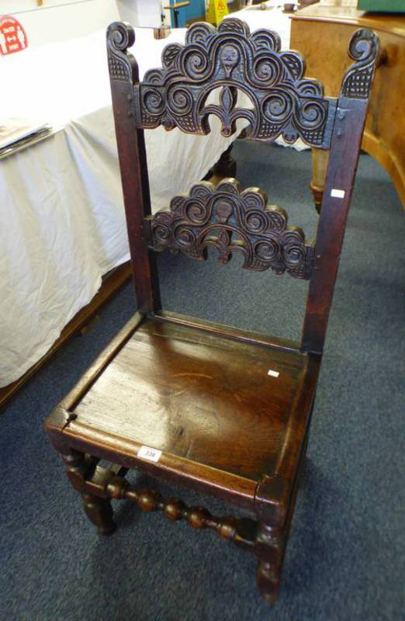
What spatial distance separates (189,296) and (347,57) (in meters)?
0.94

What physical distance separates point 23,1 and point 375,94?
7.21 ft

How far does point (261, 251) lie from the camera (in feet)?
2.66

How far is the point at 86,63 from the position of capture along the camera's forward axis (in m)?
1.91

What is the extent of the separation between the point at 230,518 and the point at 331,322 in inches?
37.0

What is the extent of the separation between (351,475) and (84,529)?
0.66m

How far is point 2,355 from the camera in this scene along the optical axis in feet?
3.96

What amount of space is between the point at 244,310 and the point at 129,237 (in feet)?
2.68

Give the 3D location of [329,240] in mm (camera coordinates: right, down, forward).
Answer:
(215, -119, 760)

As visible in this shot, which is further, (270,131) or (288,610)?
(288,610)

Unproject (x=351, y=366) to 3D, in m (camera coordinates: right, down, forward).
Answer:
(0.47, 0.18, 1.42)

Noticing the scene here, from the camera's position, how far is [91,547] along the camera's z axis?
40.1 inches

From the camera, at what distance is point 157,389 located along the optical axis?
85 centimetres

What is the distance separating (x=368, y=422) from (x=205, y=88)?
0.97 meters

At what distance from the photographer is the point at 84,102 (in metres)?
1.43

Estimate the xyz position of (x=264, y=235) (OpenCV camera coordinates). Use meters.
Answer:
(0.11, -0.13, 0.79)

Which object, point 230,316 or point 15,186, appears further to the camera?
point 230,316

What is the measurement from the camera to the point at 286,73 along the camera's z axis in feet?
2.12

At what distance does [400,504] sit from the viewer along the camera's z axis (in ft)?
3.52

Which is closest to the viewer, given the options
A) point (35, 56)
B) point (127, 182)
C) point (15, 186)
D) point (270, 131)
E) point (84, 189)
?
point (270, 131)

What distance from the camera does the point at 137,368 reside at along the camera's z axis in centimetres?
90

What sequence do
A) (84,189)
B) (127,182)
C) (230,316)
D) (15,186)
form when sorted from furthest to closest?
(230,316) → (84,189) → (15,186) → (127,182)

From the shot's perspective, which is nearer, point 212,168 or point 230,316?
point 230,316
